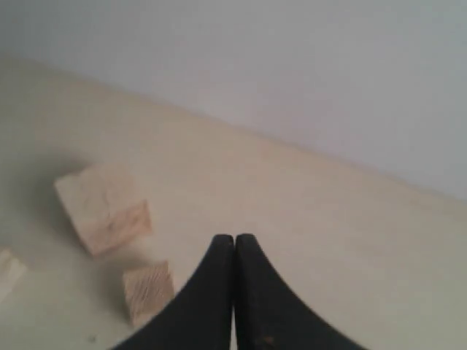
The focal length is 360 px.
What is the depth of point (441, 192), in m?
0.490
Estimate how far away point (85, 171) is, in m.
0.418
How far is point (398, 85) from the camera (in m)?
0.392
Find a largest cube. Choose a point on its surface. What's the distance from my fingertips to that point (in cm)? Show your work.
Where the fingertips would meet: pixel (237, 260), depth ≈ 12.0 cm
Largest cube: pixel (106, 207), depth ≈ 38.7 cm
Forward = object depth - fingertip depth = 38.7 - 12.0 = 26.7 cm
Right of the fingertips ≈ -13.7 cm
Down from the fingertips ≈ 1.8 cm
Total distance = √(forward² + right² + down²) = √(26.7² + (-13.7)² + 1.8²) = 30.1 cm
